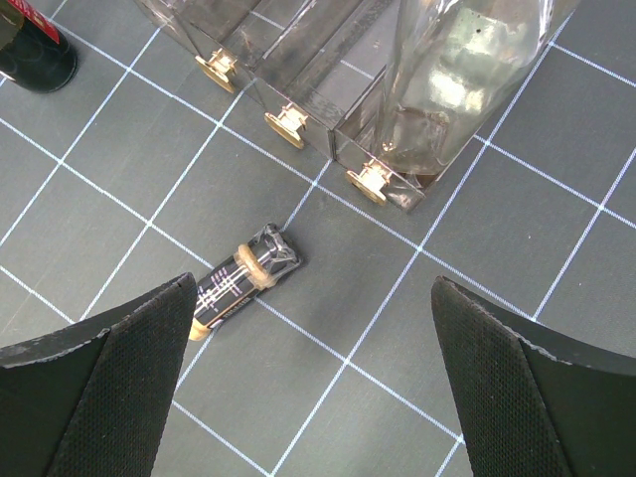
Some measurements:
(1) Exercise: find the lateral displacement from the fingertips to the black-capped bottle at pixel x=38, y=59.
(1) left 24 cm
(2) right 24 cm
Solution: 1
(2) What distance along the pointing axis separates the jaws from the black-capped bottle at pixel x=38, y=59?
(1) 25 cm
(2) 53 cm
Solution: 1
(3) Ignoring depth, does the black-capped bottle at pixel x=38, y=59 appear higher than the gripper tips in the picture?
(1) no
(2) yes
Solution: 2
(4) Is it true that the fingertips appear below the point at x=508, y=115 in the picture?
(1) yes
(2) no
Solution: 1
